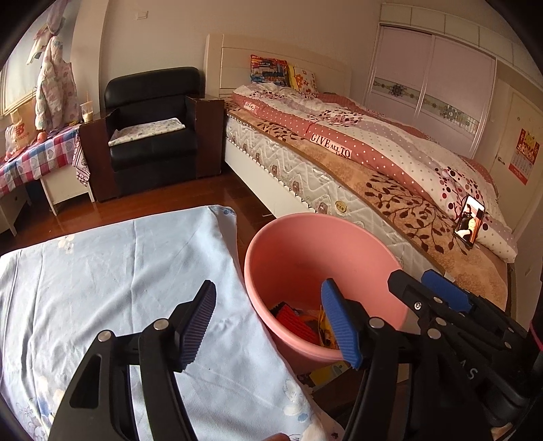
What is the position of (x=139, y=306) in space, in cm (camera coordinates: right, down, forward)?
(-15.8, 9.2, 20.6)

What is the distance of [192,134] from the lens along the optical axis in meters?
1.110

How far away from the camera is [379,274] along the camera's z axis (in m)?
0.296

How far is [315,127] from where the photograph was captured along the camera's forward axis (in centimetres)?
70.2

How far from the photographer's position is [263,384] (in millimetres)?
164

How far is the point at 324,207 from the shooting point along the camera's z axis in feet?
2.272

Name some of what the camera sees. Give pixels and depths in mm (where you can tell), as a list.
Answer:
- black armchair (155, 154): 1036 mm
- red ribbed packet (297, 321): 328 mm
- checked cloth (37, 156)
- phone (470, 224)
- pink plastic bin (305, 258): 370 mm
- light blue cloth (112, 278): 222 mm

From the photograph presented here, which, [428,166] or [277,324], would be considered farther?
[428,166]

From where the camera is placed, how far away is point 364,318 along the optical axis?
0.083 meters

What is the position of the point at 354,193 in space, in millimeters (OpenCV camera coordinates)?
(241, -107, 561)

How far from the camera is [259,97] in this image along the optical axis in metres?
1.063

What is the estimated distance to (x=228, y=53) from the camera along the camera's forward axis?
1.270 metres

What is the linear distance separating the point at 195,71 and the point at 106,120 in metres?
0.921

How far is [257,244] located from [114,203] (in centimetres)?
127.3

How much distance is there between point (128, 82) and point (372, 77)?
3.000m

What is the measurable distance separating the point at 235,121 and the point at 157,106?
0.721 m

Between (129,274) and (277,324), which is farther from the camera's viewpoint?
(129,274)
